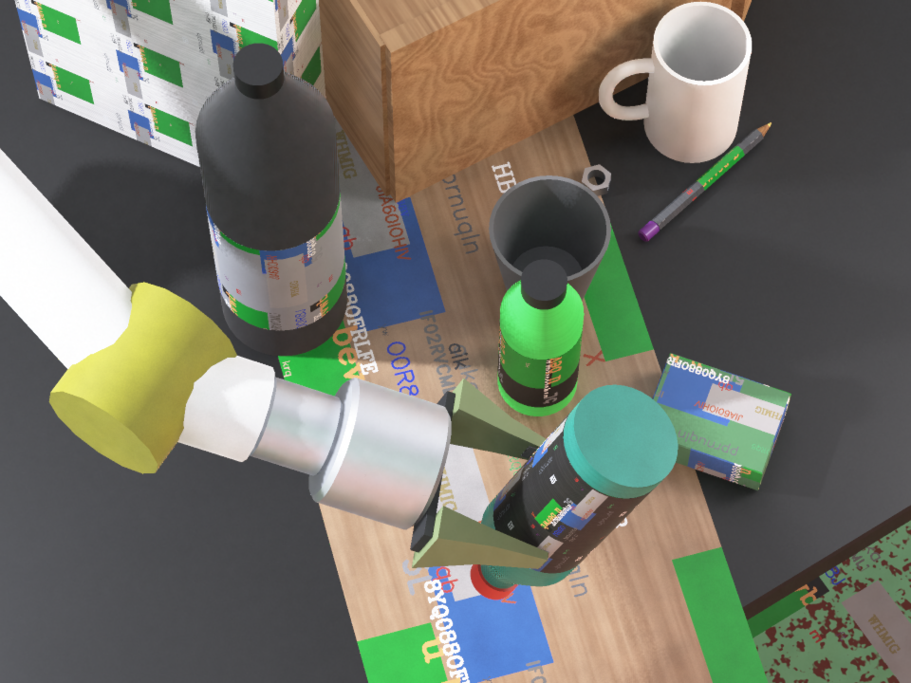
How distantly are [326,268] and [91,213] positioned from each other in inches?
8.75

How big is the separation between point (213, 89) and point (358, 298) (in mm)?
183

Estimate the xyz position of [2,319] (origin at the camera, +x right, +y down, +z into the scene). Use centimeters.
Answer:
(-31.6, -1.6, 196.2)

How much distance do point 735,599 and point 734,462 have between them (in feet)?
0.299

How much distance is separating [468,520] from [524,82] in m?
0.427

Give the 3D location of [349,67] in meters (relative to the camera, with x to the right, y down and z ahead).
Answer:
(-0.073, -0.188, 1.927)

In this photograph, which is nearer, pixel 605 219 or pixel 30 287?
pixel 30 287

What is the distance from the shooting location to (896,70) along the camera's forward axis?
2.054 meters

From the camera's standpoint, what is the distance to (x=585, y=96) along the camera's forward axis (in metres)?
2.023

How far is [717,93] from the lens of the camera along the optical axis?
1936 mm

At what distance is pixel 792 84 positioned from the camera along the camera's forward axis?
2049 millimetres

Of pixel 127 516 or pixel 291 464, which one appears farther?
pixel 127 516

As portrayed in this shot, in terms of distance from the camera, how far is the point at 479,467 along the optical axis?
6.277 ft

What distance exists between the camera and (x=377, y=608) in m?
1.868

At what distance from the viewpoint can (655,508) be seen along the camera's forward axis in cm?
190.0

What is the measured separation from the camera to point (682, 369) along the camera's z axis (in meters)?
1.913
